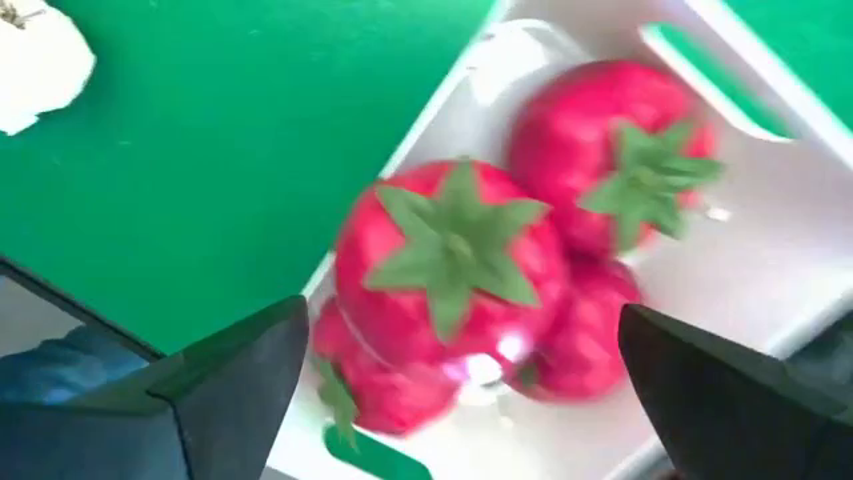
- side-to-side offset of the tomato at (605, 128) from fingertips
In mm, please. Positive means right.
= 48
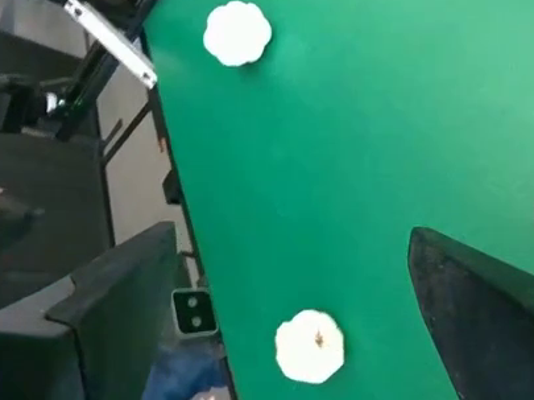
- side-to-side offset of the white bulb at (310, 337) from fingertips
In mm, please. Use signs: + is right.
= 25
